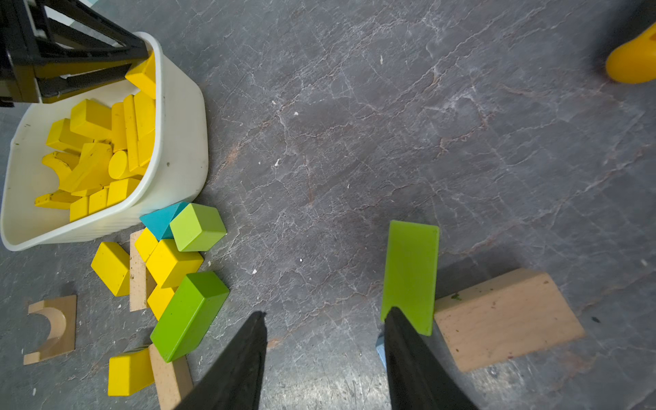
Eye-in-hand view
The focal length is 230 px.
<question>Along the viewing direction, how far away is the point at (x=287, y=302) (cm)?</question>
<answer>Around 19.2 centimeters.</answer>
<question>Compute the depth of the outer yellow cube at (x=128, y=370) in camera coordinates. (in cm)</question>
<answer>Around 20.2 centimeters.</answer>
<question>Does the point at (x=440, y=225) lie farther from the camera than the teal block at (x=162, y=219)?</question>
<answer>No.</answer>
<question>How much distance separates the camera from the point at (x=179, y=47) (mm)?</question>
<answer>Around 304 millimeters.</answer>
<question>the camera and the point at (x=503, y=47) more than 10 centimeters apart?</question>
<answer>Yes.</answer>
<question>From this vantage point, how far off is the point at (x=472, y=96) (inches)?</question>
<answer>Around 6.7 inches.</answer>
